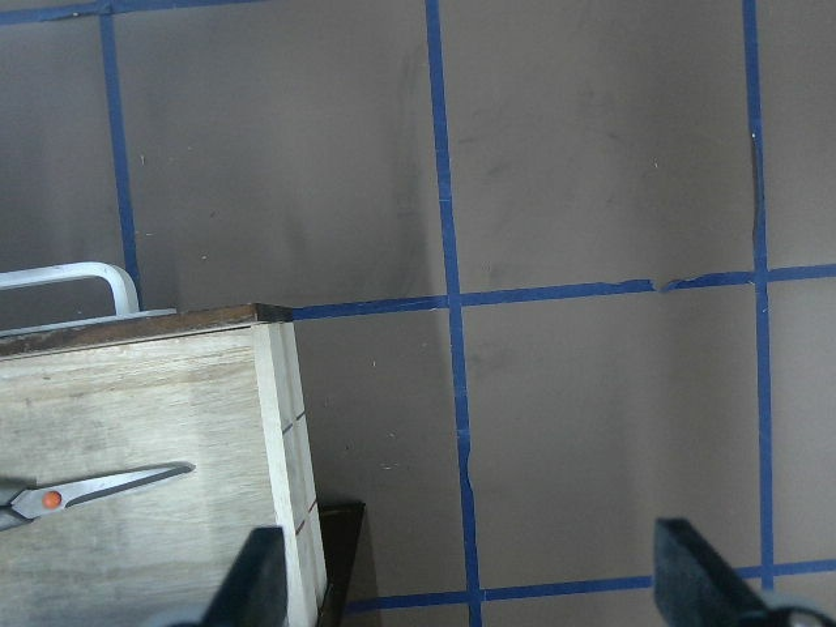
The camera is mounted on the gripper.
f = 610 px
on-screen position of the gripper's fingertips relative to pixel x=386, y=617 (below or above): above
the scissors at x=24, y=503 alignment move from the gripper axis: 24 centimeters to the left, 7 centimeters down
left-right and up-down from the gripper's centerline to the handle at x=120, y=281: 17 centimeters to the left, 6 centimeters up
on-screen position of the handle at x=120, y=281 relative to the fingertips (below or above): above
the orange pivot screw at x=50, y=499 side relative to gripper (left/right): left
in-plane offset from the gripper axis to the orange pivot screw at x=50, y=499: 23 centimeters to the left, 7 centimeters down
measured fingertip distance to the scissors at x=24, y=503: 31 centimeters
